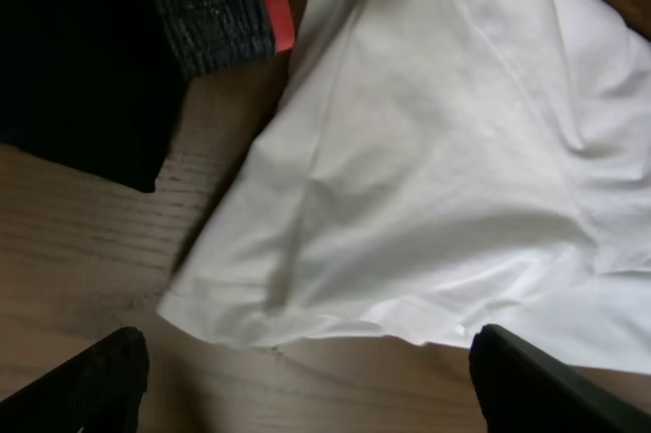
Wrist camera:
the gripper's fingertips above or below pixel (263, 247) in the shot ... below
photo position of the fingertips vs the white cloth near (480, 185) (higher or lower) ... lower
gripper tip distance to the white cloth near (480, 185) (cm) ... 18
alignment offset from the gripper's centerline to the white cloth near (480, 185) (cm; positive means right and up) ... 10, -3
